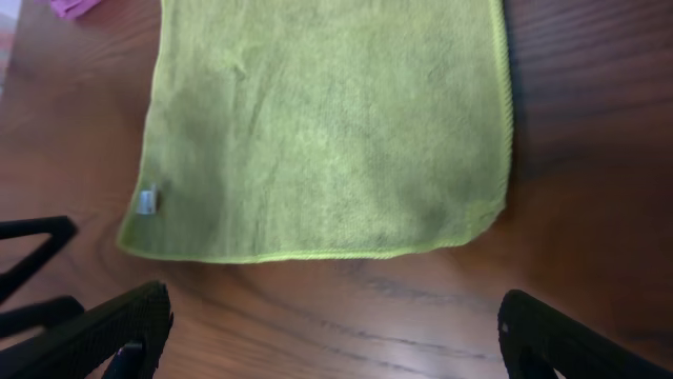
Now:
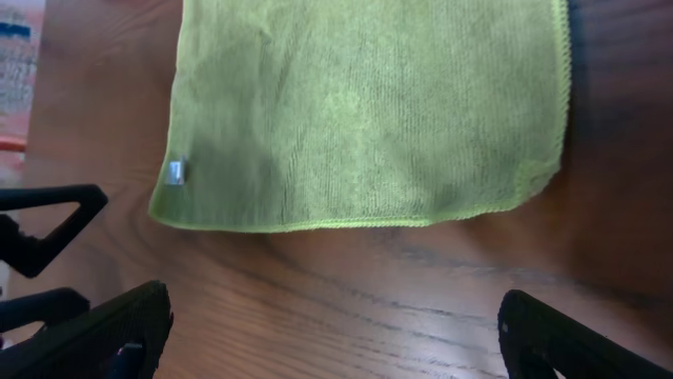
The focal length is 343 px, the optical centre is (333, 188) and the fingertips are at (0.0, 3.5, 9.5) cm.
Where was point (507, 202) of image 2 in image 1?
[460, 237]
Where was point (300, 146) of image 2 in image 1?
[272, 179]
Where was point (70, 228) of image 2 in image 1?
[40, 258]
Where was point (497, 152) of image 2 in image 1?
[452, 190]
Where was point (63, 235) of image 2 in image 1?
[31, 264]
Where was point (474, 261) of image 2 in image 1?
[435, 291]
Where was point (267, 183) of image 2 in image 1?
[239, 215]
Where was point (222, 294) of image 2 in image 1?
[191, 326]
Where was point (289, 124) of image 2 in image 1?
[262, 158]
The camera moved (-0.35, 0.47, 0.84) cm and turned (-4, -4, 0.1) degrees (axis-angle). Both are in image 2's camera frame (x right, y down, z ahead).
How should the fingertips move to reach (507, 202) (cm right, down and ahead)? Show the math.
Match in image 1: (460, 237)
Lens distortion: small
Without the rotation = (460, 237) rotated by (4, 4, -0.1) degrees = (487, 214)
Disparity in x = 487 − 507 = -20 px
Pixels from centre = 487 − 333 = 154 px
Depth = (focal length × move right − pixels from centre × move ahead) ÷ disparity = (343 × (-0.35) − 154 × 0.84) ÷ (-20) = (-120.05 − 129.36) ÷ (-20) = -249.41 ÷ (-20) = 12.5 cm
Right of the camera = (x − centre x) × depth ÷ focal length = (507 − 333) × 12.5 ÷ 343 = 6.3 cm
Down from the camera = (y − centre y) × depth ÷ focal length = (202 − 188) × 12.5 ÷ 343 = 0.5 cm
Offset = (right, down, depth) − fingertips = (6.3, 0.5, 12.5) − (0.0, 3.5, 9.5) = (6.3, -3.0, 3.0) cm
Between the fingers? no
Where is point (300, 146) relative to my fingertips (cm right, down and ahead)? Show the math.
Match in image 1: (272, 179)
Lens distortion: small
Without the rotation = (272, 179) rotated by (4, 4, -0.1) degrees = (296, 155)
Disparity in y = 155 − 146 = 9 px, too small to triangulate
Depth by eye ≈ 20.8 cm
Right of the camera = (x − centre x) × depth ÷ focal length = (300 − 333) × 20.8 ÷ 343 = -2.0 cm
Down from the camera = (y − centre y) × depth ÷ focal length = (146 − 188) × 20.8 ÷ 343 = -2.5 cm
Offset = (right, down, depth) − fingertips = (-2.0, -2.5, 20.8) − (0.0, 3.5, 9.5) = (-2.0, -6.0, 11.3) cm
Between the fingers? no
